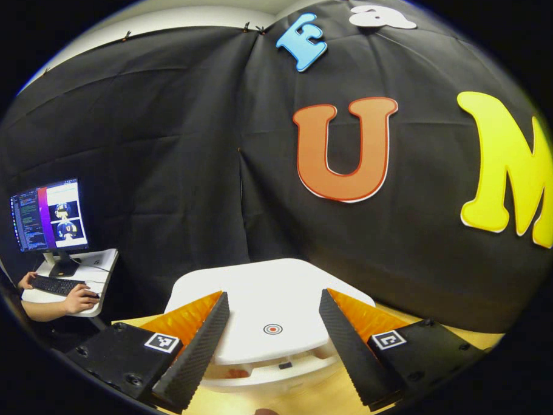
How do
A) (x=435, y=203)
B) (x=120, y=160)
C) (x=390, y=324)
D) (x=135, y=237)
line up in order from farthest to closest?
(x=135, y=237) > (x=120, y=160) > (x=435, y=203) > (x=390, y=324)

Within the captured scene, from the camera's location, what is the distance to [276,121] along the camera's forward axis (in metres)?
0.565

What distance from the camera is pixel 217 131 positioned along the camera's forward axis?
65.1 cm

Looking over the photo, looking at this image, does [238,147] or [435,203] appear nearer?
[435,203]

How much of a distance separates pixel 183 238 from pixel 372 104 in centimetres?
83.0

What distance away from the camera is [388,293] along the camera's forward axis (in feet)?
1.222

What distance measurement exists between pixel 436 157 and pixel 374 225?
21.1 cm

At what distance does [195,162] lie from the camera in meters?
0.662

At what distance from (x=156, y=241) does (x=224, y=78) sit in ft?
2.678

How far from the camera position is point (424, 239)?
0.291 m

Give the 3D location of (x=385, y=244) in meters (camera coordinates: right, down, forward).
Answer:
(0.234, 0.088, 0.361)

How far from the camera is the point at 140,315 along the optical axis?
30.37 inches

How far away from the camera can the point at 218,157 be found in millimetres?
679

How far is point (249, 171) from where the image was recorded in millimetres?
699

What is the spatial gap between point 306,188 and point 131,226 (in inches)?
29.05

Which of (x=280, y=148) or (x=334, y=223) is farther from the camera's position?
(x=280, y=148)

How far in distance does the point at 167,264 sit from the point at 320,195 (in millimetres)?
741

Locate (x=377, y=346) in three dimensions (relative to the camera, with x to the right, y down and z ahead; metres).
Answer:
(0.045, 0.068, 0.055)

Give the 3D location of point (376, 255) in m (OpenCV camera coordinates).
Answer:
(0.223, 0.120, 0.382)

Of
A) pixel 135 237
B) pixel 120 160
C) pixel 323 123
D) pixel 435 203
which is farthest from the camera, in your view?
pixel 135 237

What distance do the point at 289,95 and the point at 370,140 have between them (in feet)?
1.097

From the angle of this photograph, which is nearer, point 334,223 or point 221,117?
point 334,223

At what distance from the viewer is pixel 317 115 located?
45.3cm
